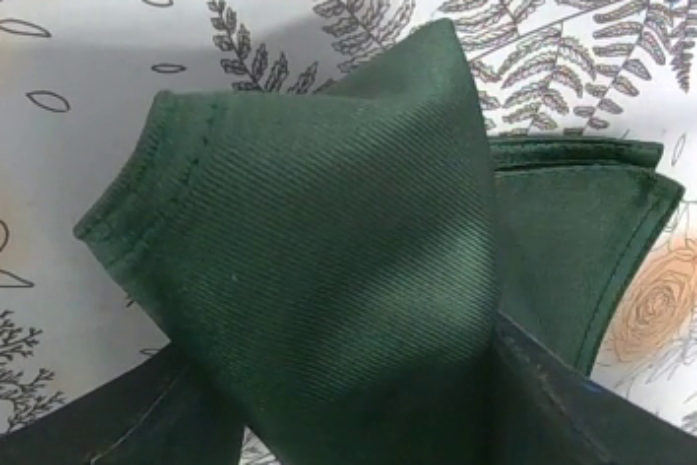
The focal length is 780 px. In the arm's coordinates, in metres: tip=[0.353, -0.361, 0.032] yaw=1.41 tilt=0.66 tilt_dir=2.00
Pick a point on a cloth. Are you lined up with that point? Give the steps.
Cloth: at (329, 243)
Where the gripper would land if it went straight down: (357, 323)
Offset right in the picture ≈ -0.016 m
Offset up in the picture ≈ 0.033 m
Picture right, in the arm's axes = (cos(yaw), sin(yaw)) = (cos(1.41), sin(1.41)) = (0.160, 0.987)
Picture up, in the arm's axes = (-sin(yaw), cos(yaw)) = (-0.987, 0.160)
Move = offset right × picture right + offset up × picture up = -0.016 × (0.160, 0.987) + 0.033 × (-0.987, 0.160) = (-0.035, -0.011) m
Goal = tip + move = (0.353, -0.361) + (-0.035, -0.011) = (0.318, -0.372) m
Length of the move = √((-0.035)² + (-0.011)²) = 0.037 m
Lined up (within 0.02 m)? 0.037 ≥ 0.02, so no
